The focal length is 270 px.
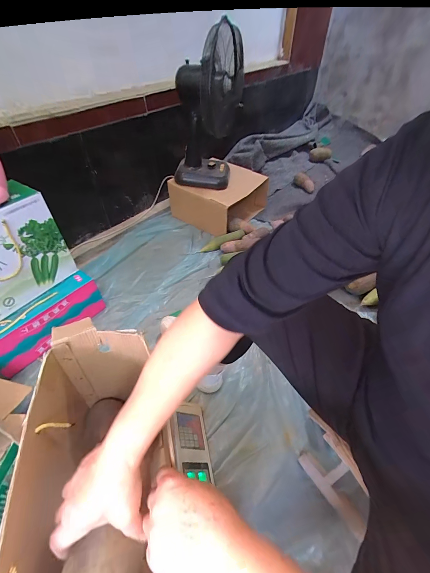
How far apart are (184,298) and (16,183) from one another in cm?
58.3

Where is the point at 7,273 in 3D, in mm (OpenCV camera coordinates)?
(-541, -35, 703)

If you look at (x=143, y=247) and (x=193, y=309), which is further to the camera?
(x=143, y=247)

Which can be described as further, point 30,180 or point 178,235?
point 178,235

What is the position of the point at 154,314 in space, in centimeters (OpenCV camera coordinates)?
(-21.0, 9.6, 93.3)

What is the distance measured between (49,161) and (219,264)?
2.346 feet

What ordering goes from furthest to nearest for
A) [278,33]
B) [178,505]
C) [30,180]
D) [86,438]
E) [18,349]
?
[278,33]
[30,180]
[18,349]
[86,438]
[178,505]

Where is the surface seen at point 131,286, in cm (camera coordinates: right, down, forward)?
(-32.2, -0.1, 103.9)

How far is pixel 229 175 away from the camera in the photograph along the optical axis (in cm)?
129.1

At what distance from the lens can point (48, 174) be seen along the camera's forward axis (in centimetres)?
99.8

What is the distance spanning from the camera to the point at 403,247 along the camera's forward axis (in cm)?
20.8

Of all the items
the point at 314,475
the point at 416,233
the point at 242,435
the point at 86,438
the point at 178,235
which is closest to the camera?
the point at 416,233

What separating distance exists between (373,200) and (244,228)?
104.6 cm

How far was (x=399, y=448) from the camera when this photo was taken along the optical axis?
29.6 cm

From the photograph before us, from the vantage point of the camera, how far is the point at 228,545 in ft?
0.762

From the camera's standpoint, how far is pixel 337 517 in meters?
0.550

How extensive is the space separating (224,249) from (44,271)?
65.0 cm

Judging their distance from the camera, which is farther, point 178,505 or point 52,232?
point 52,232

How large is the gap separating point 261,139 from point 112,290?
1459mm

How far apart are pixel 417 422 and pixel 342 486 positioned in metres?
0.492

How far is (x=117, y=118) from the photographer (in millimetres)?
1032

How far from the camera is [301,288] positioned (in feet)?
0.883

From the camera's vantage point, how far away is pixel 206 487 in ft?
0.912
